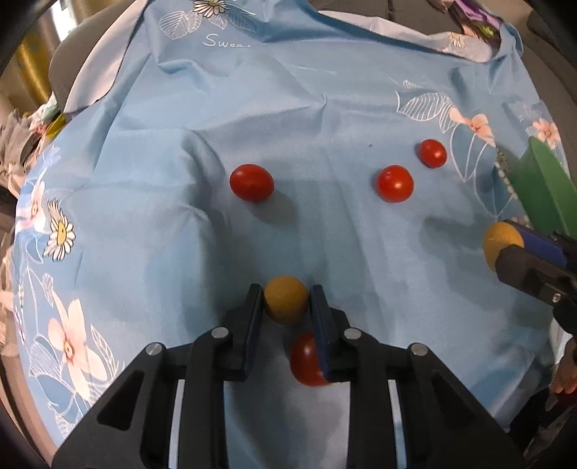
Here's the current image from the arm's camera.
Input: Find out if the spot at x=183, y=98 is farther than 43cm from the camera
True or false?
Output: False.
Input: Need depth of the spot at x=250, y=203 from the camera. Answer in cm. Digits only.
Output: 15.2
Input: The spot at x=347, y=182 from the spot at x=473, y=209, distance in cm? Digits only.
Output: 13.5
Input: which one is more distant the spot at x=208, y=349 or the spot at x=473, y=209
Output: spot at x=473, y=209
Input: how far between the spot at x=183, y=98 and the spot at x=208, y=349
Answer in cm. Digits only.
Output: 24.8
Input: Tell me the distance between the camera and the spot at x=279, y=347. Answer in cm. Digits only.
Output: 11.6
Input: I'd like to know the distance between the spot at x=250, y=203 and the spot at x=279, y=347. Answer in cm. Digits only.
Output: 9.7
